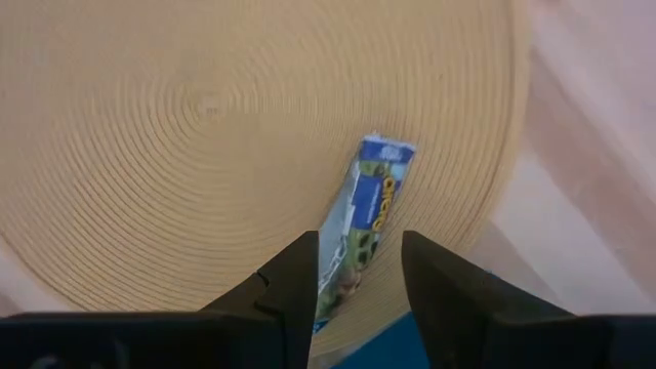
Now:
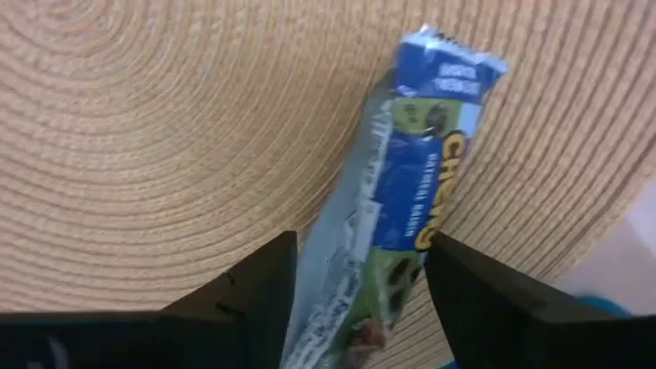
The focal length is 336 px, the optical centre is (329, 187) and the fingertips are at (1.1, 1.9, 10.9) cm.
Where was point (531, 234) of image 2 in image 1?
[438, 230]
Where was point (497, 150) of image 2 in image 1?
[412, 184]
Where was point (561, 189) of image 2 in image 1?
[448, 206]
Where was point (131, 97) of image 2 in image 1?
[235, 157]
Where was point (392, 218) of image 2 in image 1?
[360, 214]
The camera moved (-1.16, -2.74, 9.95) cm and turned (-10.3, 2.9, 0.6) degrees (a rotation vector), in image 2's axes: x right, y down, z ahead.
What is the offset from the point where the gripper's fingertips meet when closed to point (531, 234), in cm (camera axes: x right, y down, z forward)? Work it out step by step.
Same point in image 1: (438, 230)
Lens distortion: small
Without the rotation = (438, 230) rotated by (10.3, -2.9, -0.6) degrees = (419, 168)
Disparity in x = 419 − 531 = -112 px
Pixels from centre = 419 − 329 = 90 px
Depth = (focal length × move right − pixels from centre × move ahead) / disparity = (336 × (-1.16) − 90 × 9.95) / (-112) = (-389.76 − 895.5) / (-112) = -1285.26 / (-112) = 11.5 cm
Right of the camera = (x − centre x) × depth / focal length = (531 − 329) × 11.5 / 336 = 6.9 cm
Down from the camera = (y − centre y) × depth / focal length = (234 − 187) × 11.5 / 336 = 1.6 cm
From the fingertips = (right, down, depth) − fingertips = (6.9, 1.6, 11.5) − (1.1, 1.9, 10.9) = (5.8, -0.3, 0.6) cm
Between the fingers? no
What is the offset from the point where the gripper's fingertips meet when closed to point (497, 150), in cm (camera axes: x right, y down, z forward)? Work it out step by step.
Same point in image 1: (412, 184)
Lens distortion: small
Without the rotation = (412, 184) rotated by (10.3, -2.9, -0.6) degrees = (395, 122)
Disparity in x = 395 − 497 = -102 px
Pixels from centre = 395 − 329 = 66 px
Depth = (focal length × move right − pixels from centre × move ahead) / disparity = (336 × (-1.16) − 66 × 9.95) / (-102) = (-389.76 − 656.7) / (-102) = -1046.46 / (-102) = 10.3 cm
Right of the camera = (x − centre x) × depth / focal length = (497 − 329) × 10.3 / 336 = 5.2 cm
Down from the camera = (y − centre y) × depth / focal length = (150 − 187) × 10.3 / 336 = -1.1 cm
From the fingertips = (right, down, depth) − fingertips = (5.2, -1.1, 10.3) − (1.1, 1.9, 10.9) = (4.1, -3.0, -0.6) cm
Between the fingers? no
